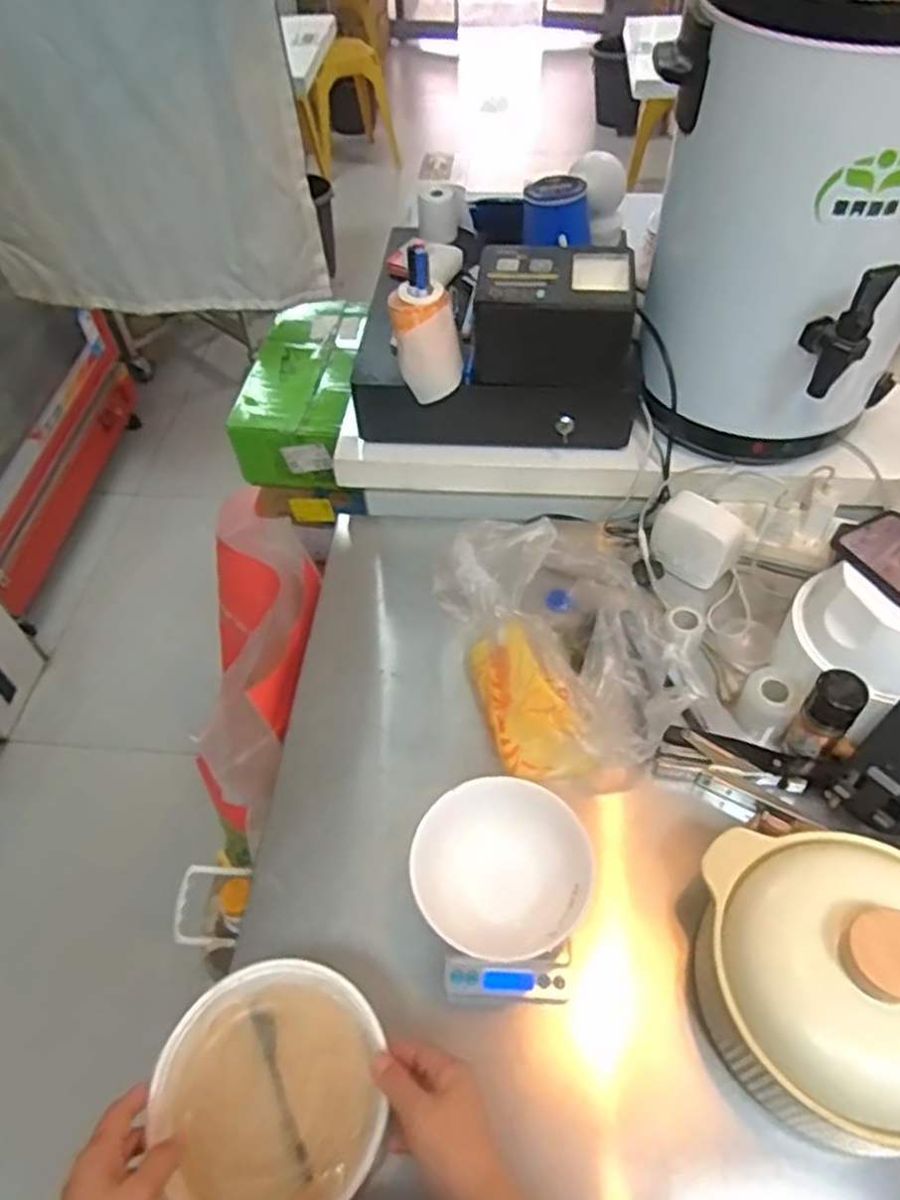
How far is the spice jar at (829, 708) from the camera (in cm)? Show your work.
Edge pixels: (853, 674), (800, 756)
Actual span ≈ 9.1 cm
Apparent span = √((853 - 800)² + (756 - 674)²) = 98 px
Focal length ≈ 760 px
Depth = focal length × actual span / apparent span = 760 × 9.1 / 98 = 70.6 cm
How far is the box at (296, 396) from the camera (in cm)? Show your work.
Edge pixels: (311, 302), (277, 488)
Actual span ≈ 30.7 cm
Apparent span = √((311 - 277)² + (488 - 302)²) = 189 px
Depth = focal length × actual span / apparent span = 760 × 30.7 / 189 = 123.4 cm
